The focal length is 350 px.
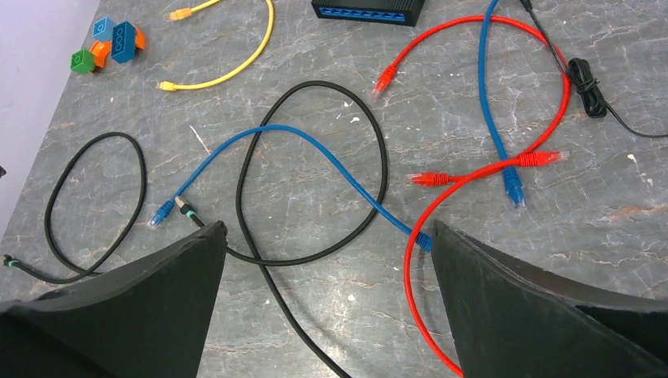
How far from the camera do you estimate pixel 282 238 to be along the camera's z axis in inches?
16.02

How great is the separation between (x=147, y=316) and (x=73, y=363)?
24 mm

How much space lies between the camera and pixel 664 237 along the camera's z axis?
28.7 centimetres

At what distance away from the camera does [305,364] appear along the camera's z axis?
0.357 metres

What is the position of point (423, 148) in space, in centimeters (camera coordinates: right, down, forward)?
(9.7, -4.4, 37.9)

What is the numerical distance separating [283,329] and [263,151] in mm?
217

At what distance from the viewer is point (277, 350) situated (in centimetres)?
37.1

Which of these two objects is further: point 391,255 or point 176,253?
point 391,255

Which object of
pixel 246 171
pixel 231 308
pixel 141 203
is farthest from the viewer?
pixel 141 203

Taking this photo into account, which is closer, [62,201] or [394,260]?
[394,260]

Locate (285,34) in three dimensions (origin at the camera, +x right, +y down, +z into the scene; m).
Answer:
(-0.070, -0.221, 0.497)

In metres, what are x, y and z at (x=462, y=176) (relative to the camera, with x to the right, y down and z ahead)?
(0.129, -0.012, 0.349)

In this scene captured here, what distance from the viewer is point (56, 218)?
1.836ft

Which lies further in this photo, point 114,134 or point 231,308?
point 114,134

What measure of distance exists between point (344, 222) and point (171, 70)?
15.74 inches

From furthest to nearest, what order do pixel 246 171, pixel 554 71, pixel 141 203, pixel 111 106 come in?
pixel 111 106 > pixel 141 203 > pixel 246 171 > pixel 554 71

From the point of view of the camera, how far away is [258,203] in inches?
17.02

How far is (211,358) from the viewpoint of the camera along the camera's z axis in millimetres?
395

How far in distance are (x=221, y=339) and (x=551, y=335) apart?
0.398 metres

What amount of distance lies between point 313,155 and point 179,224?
20.8 cm

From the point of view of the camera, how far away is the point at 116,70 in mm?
615

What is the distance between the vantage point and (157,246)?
0.469 m

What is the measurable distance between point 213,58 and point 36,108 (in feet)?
1.377
